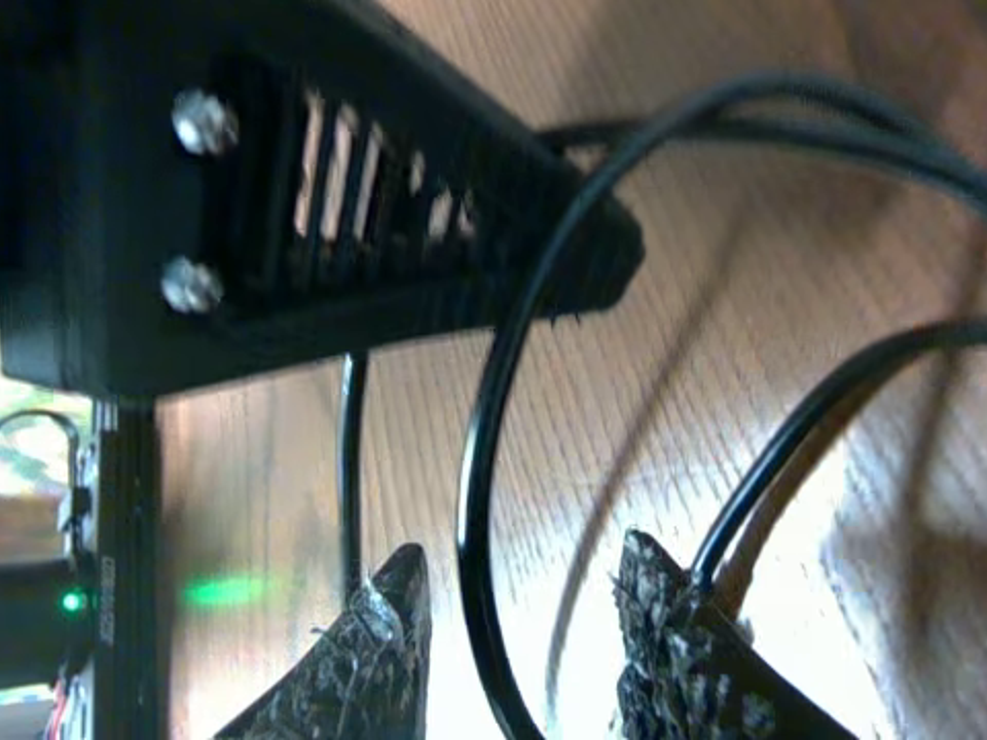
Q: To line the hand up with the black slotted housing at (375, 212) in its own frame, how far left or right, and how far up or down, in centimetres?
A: It's 2 cm to the left and 5 cm up in the gripper's frame.
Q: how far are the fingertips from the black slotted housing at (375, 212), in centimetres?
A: 6 cm, roughly.
